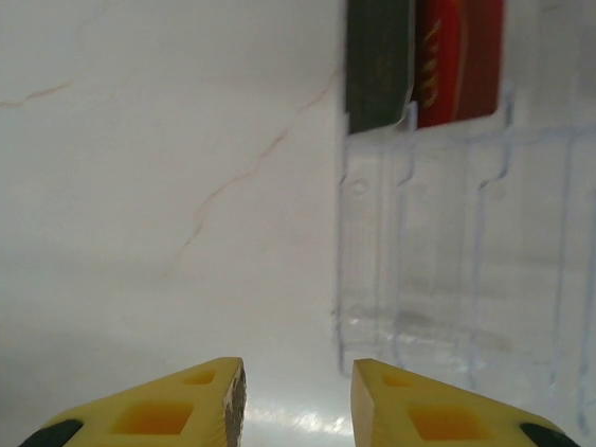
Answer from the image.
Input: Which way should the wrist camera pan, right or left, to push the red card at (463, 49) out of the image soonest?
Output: left
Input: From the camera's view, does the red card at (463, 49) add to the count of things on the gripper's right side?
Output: yes
